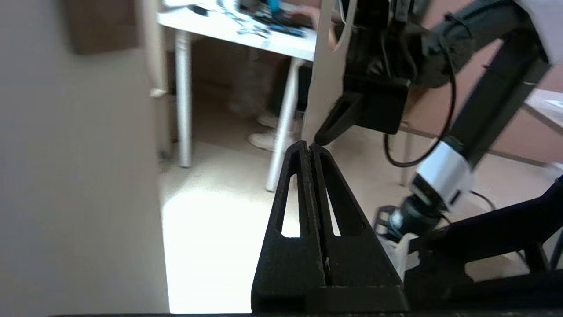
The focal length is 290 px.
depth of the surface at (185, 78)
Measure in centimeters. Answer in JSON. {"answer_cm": 121.7}
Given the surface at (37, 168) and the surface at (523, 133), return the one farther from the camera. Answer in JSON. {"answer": "surface at (523, 133)"}
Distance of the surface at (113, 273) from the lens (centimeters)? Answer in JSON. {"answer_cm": 48.7}
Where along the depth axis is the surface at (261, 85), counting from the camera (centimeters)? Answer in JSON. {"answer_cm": 178.4}
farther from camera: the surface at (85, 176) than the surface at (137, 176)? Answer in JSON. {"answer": false}
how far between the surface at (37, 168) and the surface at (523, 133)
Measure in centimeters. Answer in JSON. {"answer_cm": 287.7}
